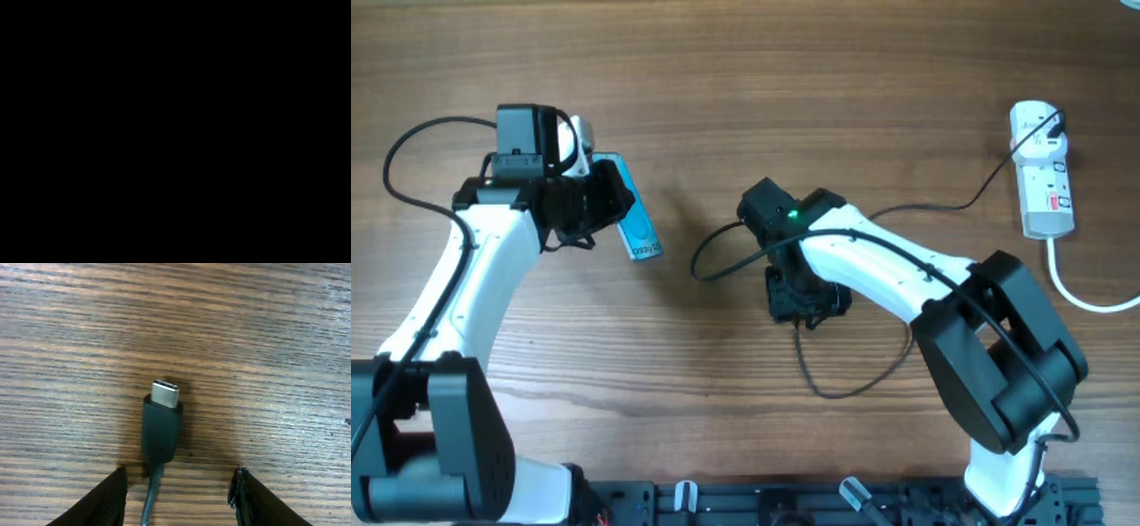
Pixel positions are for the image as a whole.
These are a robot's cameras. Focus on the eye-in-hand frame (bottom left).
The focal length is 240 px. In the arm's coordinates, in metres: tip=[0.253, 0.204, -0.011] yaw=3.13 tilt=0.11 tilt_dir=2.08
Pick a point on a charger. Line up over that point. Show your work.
Charger: at (163, 419)
Going straight down, the gripper lands at: (181, 476)
Offset right in the picture ≈ -0.005 m
Offset up in the picture ≈ 0.033 m
Picture right, in the arm's axes = (cos(yaw), sin(yaw)) = (cos(3.13), sin(3.13)) = (-1.000, 0.012)
Picture up, in the arm's axes = (-sin(yaw), cos(yaw)) = (-0.012, -1.000)
Move = offset right * picture right + offset up * picture up = -0.005 * (-1.000, 0.012) + 0.033 * (-0.012, -1.000) = (0.005, -0.033) m
Goal = tip + move = (0.253, 0.204) + (0.005, -0.033) = (0.258, 0.171) m
Distance to move = sqrt(0.005^2 + (-0.033)^2) = 0.033 m
Lined up already (within 0.02 m)? 0.033 >= 0.02, so no
